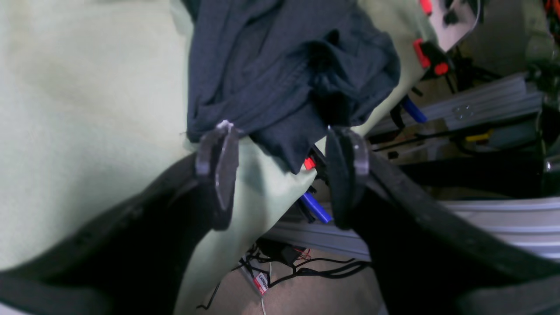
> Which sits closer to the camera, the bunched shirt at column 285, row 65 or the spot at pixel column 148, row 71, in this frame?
The spot at pixel column 148, row 71 sits closer.
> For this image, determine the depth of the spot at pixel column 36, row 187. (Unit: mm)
I'd estimate 132 mm.
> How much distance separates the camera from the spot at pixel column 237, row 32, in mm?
Somewhere near 207 mm.
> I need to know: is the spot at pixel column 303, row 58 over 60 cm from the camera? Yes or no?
No.
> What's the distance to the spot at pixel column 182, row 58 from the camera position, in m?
0.188 m.
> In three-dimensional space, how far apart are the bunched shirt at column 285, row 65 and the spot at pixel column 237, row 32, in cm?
roughly 5.0 cm
